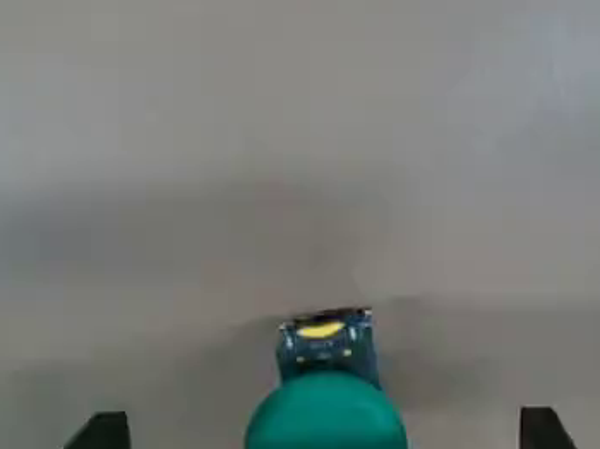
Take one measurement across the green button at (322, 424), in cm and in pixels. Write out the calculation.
Real size ~ 3.7 cm
Endpoints: (246, 437), (398, 412)
Apparent size = sqrt((398 - 246)**2 + (437 - 412)**2) = 154 px
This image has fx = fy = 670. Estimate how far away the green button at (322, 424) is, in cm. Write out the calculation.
Depth = focal length * real size / apparent size = 670 * 3.7 / 154 = 16.1 cm
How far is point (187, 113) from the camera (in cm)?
22.3
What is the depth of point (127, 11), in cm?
22.1
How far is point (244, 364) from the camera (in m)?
0.227
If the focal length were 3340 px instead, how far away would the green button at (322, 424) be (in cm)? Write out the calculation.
Depth = focal length * real size / apparent size = 3340 * 3.7 / 154 = 80.2 cm
